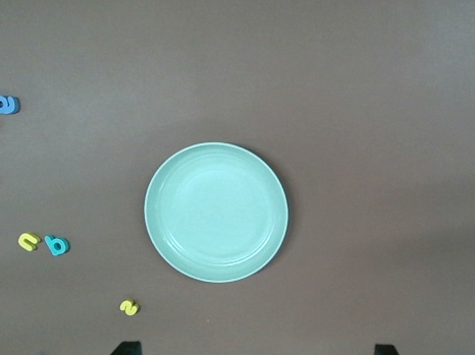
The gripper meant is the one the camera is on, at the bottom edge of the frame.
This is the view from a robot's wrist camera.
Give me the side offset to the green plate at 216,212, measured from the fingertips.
Left by 8.7 centimeters
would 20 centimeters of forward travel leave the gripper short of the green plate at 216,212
Yes
